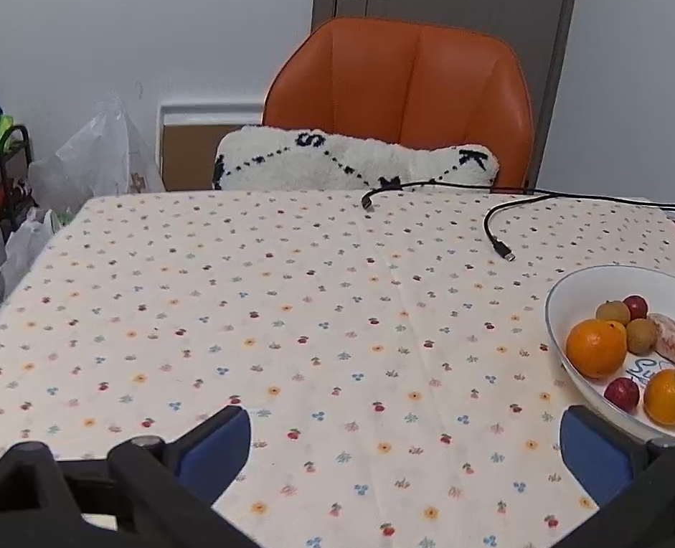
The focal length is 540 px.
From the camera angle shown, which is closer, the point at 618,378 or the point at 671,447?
the point at 671,447

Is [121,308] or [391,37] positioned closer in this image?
[121,308]

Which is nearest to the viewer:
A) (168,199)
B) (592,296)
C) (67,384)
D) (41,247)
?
(67,384)

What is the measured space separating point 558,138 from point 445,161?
3.588 feet

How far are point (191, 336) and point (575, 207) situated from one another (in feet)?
1.530

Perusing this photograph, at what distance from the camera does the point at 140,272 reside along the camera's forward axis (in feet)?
1.394

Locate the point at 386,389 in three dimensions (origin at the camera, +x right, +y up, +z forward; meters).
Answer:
(0.030, -0.072, 0.328)

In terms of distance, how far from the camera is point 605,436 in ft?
0.355

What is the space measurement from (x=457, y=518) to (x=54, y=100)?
1.822 m

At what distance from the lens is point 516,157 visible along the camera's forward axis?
0.818 meters

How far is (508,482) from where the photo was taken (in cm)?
26.6

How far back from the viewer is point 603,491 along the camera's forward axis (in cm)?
10.4

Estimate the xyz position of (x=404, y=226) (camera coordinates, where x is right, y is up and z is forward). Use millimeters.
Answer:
(65, 47, 519)

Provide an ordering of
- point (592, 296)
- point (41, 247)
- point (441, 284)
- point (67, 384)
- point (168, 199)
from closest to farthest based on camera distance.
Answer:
point (67, 384)
point (592, 296)
point (441, 284)
point (168, 199)
point (41, 247)

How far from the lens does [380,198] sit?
0.575 m

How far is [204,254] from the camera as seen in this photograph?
0.454 m

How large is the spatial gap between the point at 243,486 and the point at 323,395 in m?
0.082

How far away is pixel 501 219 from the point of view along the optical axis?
0.545 m

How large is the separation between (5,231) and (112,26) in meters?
0.726

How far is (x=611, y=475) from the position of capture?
3.93 inches

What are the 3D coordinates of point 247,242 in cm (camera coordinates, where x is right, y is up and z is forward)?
(-8.1, 2.8, 47.7)

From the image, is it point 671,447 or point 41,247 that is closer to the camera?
point 671,447

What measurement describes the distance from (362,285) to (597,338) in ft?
0.613
